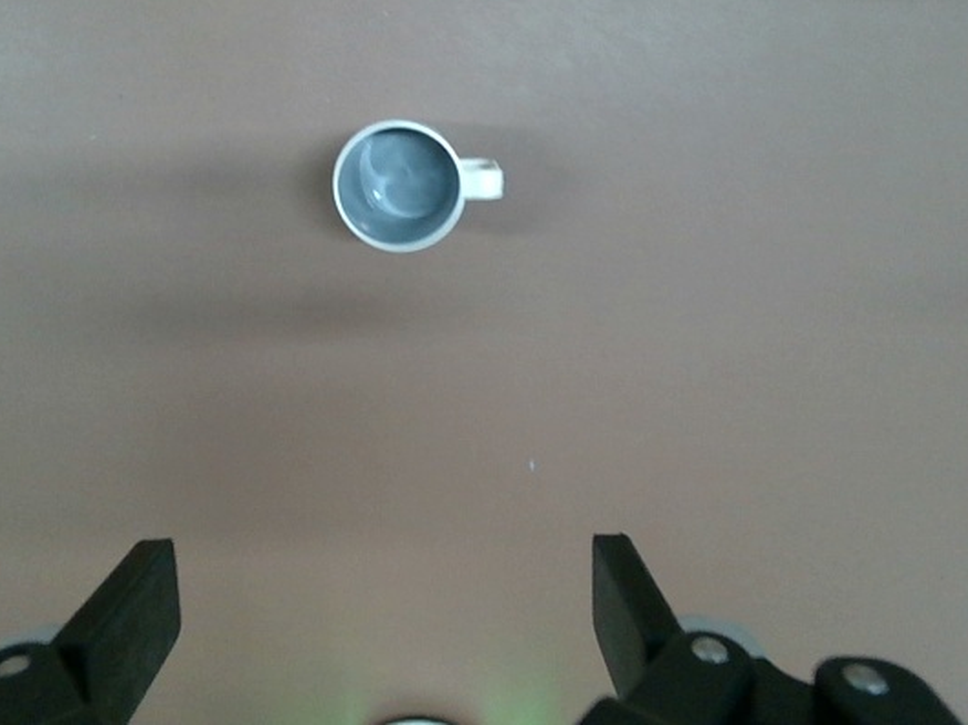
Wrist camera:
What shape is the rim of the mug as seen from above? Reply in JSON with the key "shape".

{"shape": "round"}

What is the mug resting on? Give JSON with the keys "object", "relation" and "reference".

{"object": "mug", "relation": "on", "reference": "flat brownish-grey surface"}

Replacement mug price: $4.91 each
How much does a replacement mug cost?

$4.91 each

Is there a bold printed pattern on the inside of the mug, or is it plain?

The inside of the mug is plain, with no bold printed pattern.

How far does the hand have to reach forward to get level with the cup located at (399,187)?

About 38.5 centimetres

